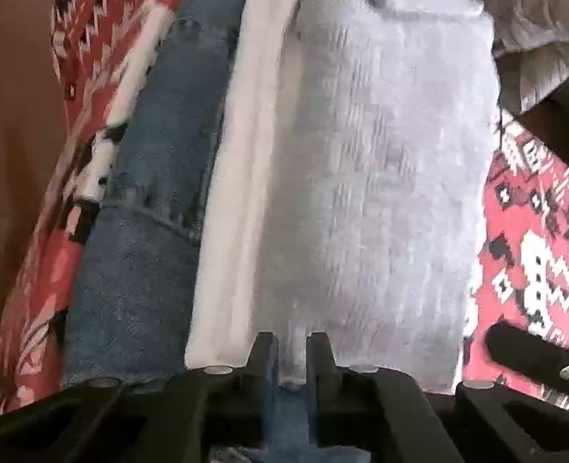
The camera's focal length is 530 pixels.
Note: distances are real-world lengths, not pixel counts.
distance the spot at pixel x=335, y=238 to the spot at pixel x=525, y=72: 1214 millimeters
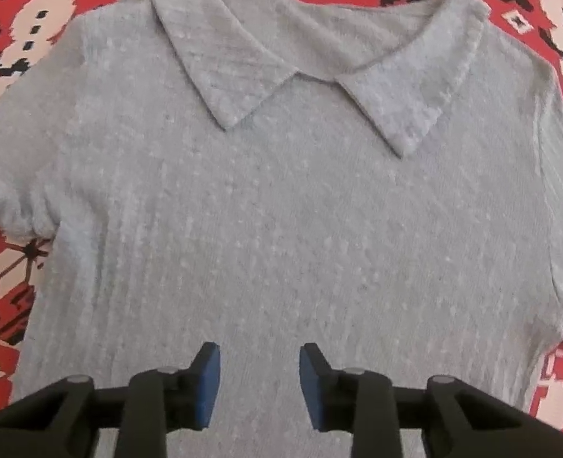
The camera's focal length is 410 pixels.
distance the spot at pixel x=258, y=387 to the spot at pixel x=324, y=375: 167 millimeters
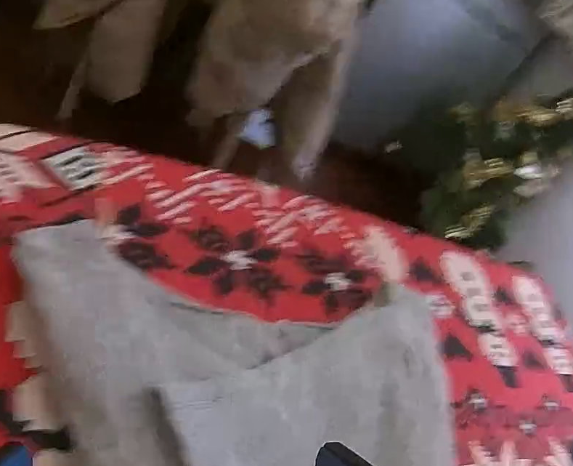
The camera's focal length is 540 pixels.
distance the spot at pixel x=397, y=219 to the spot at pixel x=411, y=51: 510 millimeters
